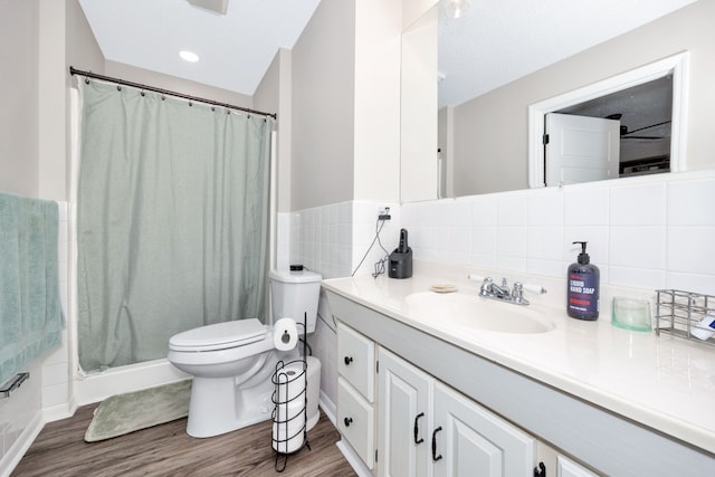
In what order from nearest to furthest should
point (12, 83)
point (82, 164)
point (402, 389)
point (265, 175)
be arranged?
1. point (402, 389)
2. point (12, 83)
3. point (82, 164)
4. point (265, 175)

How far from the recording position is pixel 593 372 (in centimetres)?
46

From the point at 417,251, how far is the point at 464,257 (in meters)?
0.28

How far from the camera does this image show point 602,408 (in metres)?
0.41

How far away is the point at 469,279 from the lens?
1114 millimetres

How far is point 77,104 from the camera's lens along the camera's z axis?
5.12 feet

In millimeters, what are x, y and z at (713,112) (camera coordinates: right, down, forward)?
(839, -298, 651)

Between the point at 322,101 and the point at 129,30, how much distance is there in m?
1.45

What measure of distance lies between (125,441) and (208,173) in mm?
1546

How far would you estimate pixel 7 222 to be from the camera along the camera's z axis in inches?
41.2

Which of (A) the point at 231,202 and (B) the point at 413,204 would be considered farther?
(A) the point at 231,202

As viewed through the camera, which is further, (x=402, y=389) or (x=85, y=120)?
(x=85, y=120)

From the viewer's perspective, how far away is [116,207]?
5.52ft

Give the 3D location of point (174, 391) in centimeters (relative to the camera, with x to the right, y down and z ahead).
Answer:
(-114, 95, 172)

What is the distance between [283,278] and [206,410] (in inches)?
28.7

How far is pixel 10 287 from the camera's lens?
1.07 meters

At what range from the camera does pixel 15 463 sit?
117 centimetres

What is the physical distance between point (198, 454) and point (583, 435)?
4.93ft

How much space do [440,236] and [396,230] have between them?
282 millimetres

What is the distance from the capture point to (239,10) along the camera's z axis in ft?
5.54

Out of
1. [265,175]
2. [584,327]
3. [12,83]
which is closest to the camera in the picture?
[584,327]

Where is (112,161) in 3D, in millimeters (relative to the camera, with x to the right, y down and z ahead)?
(-1480, -465, 1666)

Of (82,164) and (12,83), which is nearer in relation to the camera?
(12,83)
